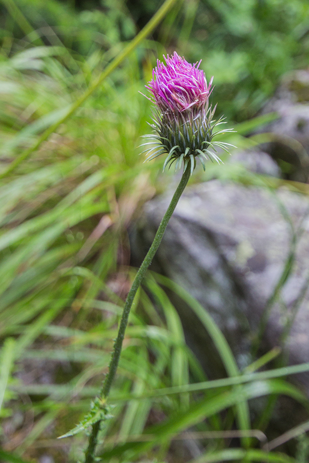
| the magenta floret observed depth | 0.12 m |
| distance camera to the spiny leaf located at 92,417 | 0.13 m |
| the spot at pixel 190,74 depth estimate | 0.13 m |
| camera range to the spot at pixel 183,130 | 0.12 m |
